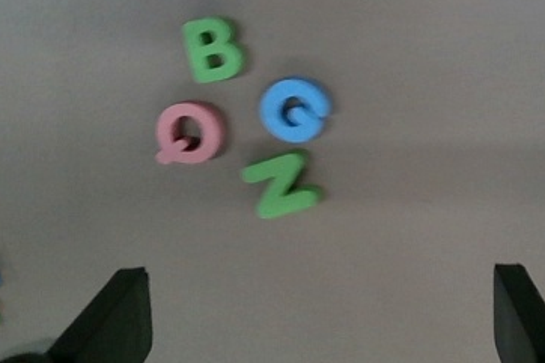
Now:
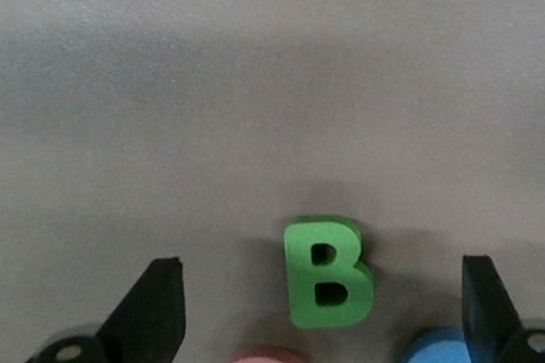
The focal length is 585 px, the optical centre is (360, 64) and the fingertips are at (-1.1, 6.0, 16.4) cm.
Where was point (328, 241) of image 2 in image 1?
[210, 29]
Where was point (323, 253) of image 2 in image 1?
[209, 37]
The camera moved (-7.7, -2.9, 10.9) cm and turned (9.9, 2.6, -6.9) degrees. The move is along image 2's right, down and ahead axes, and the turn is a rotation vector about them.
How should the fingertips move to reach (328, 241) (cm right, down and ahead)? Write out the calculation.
Same point in image 1: (210, 29)
Lens distortion: small
Without the rotation = (210, 29) rotated by (-9.9, -2.6, 6.9) degrees = (180, 111)
Shift in x = 180 - 328 = -148 px
Pixels from centre = 180 - 360 = -180 px
Depth = (focal length × move right - pixels from centre × move ahead) / shift = (585 × (-7.7) - (-180) × 10.9) / (-148) = (-4504.5 - (-1962)) / (-148) = -2542.5 / (-148) = 17.2 cm
Right of the camera = (x - centre x) × depth / focal length = (328 - 360) × 17.2 / 585 = -0.9 cm
Down from the camera = (y - centre y) × depth / focal length = (241 - 64) × 17.2 / 585 = 5.2 cm
From the fingertips = (right, down, depth) - fingertips = (-0.9, 5.2, 17.2) - (-1.1, 6.0, 16.4) = (0.2, -0.8, 0.8) cm
Would closing now pinch that exact spot? maybe
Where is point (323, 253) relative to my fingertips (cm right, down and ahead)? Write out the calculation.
Same point in image 1: (209, 37)
Lens distortion: small
Without the rotation = (209, 37) rotated by (-9.9, -2.6, 6.9) degrees = (178, 119)
Shift in x = 178 - 323 = -145 px
Pixels from centre = 178 - 360 = -182 px
Depth = (focal length × move right - pixels from centre × move ahead) / shift = (585 × (-7.7) - (-182) × 10.9) / (-145) = (-4504.5 - (-1983.8)) / (-145) = -2520.7 / (-145) = 17.4 cm
Right of the camera = (x - centre x) × depth / focal length = (323 - 360) × 17.4 / 585 = -1.1 cm
Down from the camera = (y - centre y) × depth / focal length = (253 - 64) × 17.4 / 585 = 5.6 cm
From the fingertips = (right, down, depth) - fingertips = (-1.1, 5.6, 17.4) - (-1.1, 6.0, 16.4) = (0.0, -0.4, 1.0) cm
Would closing now pinch that exact spot? maybe
